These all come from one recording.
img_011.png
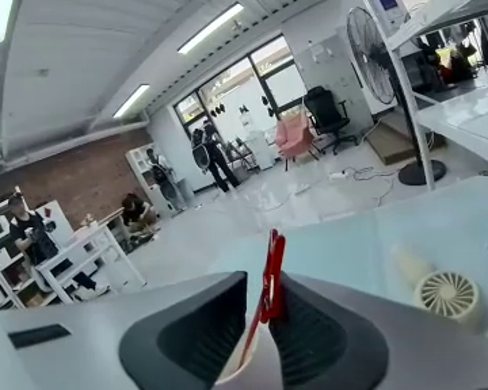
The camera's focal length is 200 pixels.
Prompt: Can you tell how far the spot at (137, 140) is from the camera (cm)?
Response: 492 centimetres

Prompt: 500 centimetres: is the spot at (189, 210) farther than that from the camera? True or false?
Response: false

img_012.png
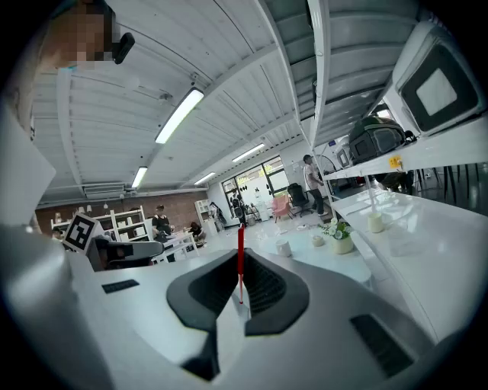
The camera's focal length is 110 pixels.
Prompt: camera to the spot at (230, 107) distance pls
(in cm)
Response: 197 centimetres

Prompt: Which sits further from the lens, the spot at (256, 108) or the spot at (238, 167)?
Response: the spot at (238, 167)

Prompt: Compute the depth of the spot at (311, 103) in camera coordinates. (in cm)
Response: 102 centimetres

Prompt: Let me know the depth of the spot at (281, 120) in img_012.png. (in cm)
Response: 273 centimetres

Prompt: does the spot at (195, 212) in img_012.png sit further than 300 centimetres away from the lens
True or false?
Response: true

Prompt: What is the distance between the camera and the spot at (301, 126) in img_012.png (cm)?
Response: 140 centimetres

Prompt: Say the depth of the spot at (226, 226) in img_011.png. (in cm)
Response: 260 centimetres

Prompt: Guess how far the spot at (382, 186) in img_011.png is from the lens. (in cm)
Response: 160 centimetres

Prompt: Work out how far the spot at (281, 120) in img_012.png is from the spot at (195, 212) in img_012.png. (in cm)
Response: 504 centimetres

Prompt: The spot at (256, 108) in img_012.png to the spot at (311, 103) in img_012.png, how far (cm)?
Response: 154 centimetres

